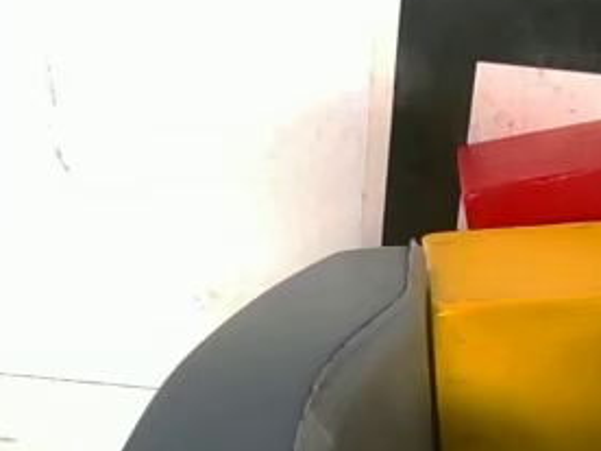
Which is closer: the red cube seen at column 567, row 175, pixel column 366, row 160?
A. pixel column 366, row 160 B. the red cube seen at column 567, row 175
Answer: B
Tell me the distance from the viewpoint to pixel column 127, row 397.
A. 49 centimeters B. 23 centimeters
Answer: B
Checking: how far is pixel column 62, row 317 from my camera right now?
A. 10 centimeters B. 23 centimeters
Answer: B
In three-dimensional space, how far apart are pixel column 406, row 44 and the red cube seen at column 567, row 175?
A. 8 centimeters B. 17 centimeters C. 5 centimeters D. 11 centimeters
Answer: C
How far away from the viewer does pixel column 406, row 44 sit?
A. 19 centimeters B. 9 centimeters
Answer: A
